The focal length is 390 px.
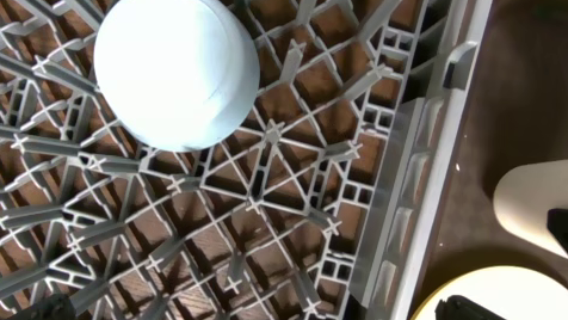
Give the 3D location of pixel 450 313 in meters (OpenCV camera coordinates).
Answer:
(0.037, 0.035, 0.088)

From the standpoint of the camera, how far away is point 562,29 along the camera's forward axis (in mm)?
371

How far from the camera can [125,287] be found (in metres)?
0.328

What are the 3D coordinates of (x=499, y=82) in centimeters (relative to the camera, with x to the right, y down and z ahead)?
(19.1, -6.8, 36.3)

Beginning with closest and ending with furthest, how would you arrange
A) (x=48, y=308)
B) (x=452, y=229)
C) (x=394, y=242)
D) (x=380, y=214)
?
(x=48, y=308), (x=394, y=242), (x=380, y=214), (x=452, y=229)

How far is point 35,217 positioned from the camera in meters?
0.279

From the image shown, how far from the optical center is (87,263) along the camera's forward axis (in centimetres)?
31.7

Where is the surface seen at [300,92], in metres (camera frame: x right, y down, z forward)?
(0.013, -0.058, 0.343)

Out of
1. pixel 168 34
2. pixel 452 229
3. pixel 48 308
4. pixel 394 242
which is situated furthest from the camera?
pixel 452 229

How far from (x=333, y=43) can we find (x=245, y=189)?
0.148 metres

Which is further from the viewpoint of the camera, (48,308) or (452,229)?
(452,229)

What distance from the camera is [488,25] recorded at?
36.5cm

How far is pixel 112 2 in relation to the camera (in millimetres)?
328

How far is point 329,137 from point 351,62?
0.069 metres

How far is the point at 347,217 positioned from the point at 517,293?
160 millimetres

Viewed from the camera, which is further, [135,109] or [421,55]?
[421,55]

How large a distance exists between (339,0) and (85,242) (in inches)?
11.52

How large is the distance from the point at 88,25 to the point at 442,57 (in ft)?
0.951

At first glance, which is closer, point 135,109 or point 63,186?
point 135,109

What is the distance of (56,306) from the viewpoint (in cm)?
8.2

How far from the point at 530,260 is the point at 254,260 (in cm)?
24.6

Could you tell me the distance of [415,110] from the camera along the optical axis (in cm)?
30.4

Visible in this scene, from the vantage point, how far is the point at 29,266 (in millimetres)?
308
